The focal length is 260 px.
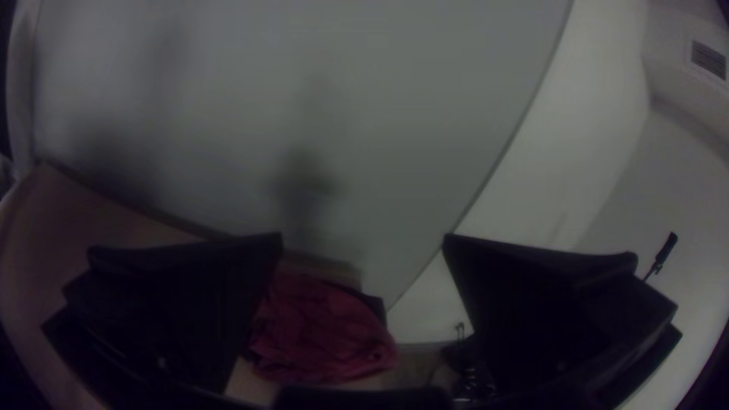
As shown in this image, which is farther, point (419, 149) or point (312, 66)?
point (419, 149)

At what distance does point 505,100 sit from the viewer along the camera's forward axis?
2.088ft

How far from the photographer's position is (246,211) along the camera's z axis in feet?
2.273

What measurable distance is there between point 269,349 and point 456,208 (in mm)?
672

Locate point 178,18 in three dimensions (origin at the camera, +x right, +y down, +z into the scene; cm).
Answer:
(-43.4, -36.2, 40.7)

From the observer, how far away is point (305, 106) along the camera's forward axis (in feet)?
1.888

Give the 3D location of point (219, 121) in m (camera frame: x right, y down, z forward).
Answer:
(-0.353, -0.127, 0.555)

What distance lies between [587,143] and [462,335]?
1.340 meters

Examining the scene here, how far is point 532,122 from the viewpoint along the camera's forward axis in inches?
26.96

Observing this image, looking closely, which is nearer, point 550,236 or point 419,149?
point 419,149

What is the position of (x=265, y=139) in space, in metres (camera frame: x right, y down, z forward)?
(-0.242, -0.084, 0.598)

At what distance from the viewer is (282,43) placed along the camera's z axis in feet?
1.618

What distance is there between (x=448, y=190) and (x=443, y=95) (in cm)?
29.7

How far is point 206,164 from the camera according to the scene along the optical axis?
1.973 ft

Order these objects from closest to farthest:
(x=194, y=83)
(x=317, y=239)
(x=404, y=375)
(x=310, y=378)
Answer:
(x=310, y=378) < (x=194, y=83) < (x=317, y=239) < (x=404, y=375)

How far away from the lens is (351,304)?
20.52 inches

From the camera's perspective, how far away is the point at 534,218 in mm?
907

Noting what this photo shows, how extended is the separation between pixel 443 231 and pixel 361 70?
0.589 metres

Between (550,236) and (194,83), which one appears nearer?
(194,83)

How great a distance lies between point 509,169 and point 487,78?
0.324 meters

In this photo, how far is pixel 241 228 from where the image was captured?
721 mm

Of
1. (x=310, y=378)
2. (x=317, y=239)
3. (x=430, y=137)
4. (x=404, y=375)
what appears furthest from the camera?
(x=404, y=375)

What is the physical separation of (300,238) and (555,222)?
43.25 inches
